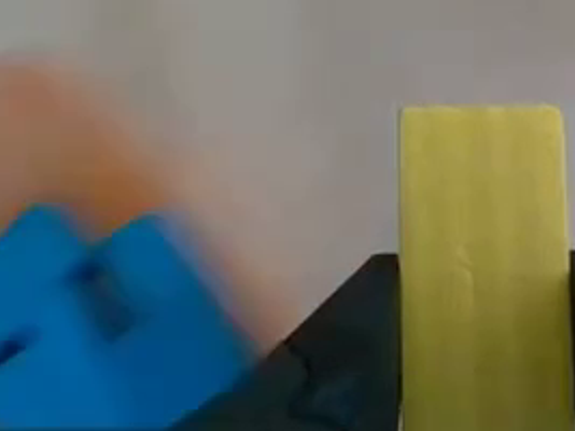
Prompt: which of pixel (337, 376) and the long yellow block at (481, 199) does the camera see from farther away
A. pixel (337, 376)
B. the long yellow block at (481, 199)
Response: B. the long yellow block at (481, 199)

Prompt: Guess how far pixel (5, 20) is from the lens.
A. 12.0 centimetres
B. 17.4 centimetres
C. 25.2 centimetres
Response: C. 25.2 centimetres

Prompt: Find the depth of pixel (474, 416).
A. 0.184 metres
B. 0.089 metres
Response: B. 0.089 metres

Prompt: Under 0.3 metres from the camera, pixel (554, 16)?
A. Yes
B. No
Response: A. Yes

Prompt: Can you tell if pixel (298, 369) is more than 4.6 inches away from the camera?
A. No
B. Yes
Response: A. No

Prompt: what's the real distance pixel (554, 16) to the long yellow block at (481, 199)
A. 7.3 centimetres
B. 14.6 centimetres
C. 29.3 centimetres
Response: B. 14.6 centimetres

